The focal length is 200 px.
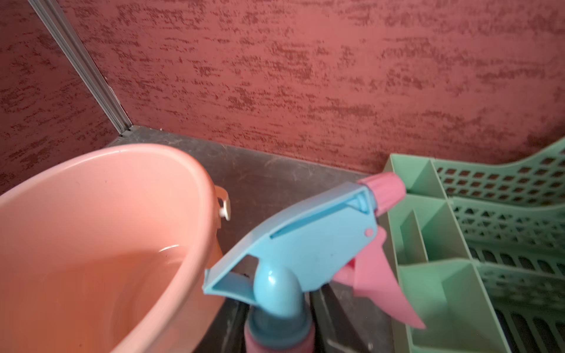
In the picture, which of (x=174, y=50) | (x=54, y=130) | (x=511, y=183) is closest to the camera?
(x=511, y=183)

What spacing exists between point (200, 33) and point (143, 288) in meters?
0.415

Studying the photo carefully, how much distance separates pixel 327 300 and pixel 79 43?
72.9cm

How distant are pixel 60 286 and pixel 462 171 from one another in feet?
1.920

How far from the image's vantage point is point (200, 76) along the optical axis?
0.438m

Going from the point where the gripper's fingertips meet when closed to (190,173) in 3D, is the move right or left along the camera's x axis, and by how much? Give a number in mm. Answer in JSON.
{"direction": "left", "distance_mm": 90}

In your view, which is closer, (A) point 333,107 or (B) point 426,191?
(B) point 426,191

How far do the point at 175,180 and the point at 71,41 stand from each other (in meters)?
0.532

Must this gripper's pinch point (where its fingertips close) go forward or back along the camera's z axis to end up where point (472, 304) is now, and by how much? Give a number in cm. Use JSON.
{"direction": "forward", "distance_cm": 11.3}

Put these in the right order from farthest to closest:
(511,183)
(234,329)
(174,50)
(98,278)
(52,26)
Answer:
(52,26)
(174,50)
(511,183)
(98,278)
(234,329)

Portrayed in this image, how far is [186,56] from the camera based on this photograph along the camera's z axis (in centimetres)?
41.6

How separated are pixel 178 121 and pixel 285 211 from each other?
1.913ft

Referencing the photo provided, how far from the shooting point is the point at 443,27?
262 millimetres

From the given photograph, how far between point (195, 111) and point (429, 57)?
0.488 m

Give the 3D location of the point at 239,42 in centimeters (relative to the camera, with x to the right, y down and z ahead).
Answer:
(-7.0, -22.1, 36.0)

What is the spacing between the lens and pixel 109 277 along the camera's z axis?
276 mm

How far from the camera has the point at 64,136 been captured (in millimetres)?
509

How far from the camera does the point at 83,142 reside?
55.1 cm

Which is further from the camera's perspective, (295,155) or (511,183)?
(295,155)

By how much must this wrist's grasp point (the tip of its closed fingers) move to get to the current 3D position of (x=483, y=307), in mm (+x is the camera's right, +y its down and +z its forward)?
(202, 75, 101)

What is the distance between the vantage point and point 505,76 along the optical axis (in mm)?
275

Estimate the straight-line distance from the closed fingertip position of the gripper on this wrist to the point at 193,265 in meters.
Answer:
0.077

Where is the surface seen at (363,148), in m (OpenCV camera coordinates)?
(0.182, -0.047, 0.425)

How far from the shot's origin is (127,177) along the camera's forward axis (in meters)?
0.246

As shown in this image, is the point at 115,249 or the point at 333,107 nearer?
the point at 115,249

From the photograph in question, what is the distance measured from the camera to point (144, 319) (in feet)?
0.397

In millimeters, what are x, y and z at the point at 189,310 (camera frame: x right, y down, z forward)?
(-68, 98, 150)
